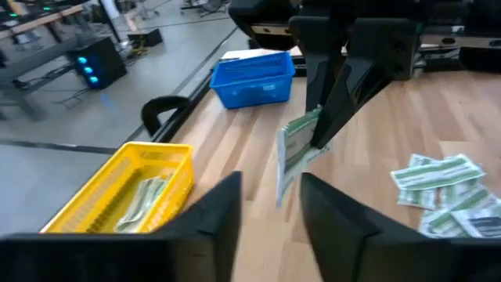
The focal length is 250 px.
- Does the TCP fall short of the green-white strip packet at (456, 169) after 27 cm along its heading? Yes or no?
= no
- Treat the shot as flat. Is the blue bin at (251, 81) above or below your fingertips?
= above
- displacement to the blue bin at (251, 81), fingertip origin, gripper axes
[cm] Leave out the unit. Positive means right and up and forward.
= [-1.2, +0.3, +36.5]
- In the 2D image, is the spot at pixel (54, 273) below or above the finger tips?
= below
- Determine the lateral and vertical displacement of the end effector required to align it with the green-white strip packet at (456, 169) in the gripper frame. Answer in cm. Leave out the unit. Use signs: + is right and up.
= [+22.8, -7.3]
